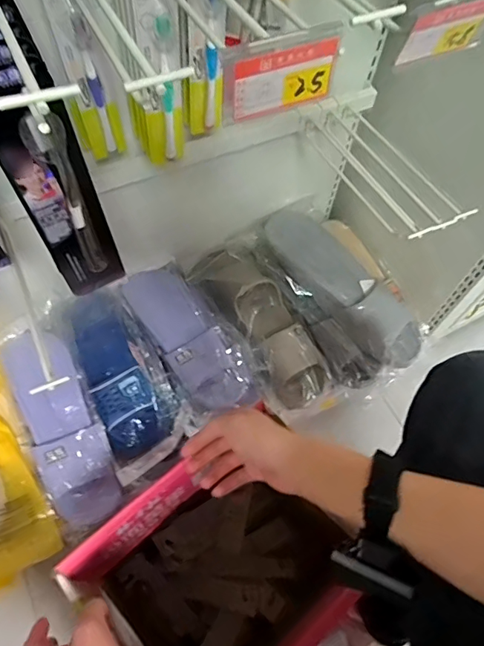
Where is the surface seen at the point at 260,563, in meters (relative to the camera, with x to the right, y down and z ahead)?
(0.034, 0.437, 0.848)

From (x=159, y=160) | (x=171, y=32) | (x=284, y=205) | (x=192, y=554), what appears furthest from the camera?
(x=284, y=205)

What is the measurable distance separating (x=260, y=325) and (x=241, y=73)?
659 mm

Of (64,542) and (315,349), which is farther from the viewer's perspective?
(315,349)

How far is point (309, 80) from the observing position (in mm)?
299

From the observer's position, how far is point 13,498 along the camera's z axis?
2.406 ft

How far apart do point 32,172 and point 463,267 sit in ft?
3.03

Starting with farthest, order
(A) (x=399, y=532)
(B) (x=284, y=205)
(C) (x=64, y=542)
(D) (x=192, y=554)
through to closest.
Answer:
(B) (x=284, y=205) → (D) (x=192, y=554) → (C) (x=64, y=542) → (A) (x=399, y=532)

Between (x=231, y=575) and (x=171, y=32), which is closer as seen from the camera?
(x=171, y=32)

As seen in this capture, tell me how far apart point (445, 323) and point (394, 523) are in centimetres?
71.5

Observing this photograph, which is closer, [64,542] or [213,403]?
[64,542]

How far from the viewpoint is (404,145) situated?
933 mm

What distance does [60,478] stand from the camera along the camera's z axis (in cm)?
73.0

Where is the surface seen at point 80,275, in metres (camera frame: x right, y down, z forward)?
(-0.159, -0.047, 0.460)

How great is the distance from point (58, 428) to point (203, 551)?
0.34 m

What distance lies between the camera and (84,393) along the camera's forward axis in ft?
2.59

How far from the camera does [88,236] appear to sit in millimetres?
434

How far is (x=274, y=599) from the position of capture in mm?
800

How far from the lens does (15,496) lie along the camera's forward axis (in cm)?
73.7

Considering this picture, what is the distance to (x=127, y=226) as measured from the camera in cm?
89.3

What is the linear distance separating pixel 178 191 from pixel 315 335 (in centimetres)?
38.5

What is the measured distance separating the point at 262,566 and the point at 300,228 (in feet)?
2.14

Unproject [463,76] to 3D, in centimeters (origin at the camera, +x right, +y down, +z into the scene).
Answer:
(35.4, -39.4, 74.8)
